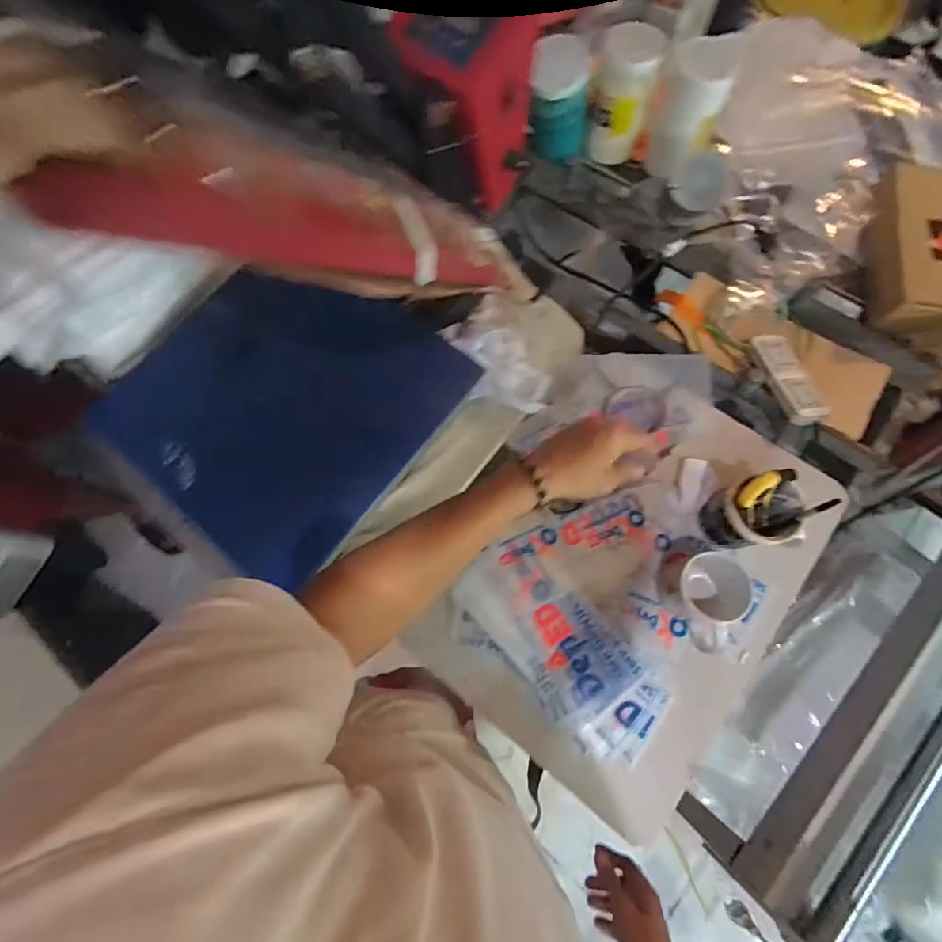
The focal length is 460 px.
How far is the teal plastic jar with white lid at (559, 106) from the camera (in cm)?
75.1
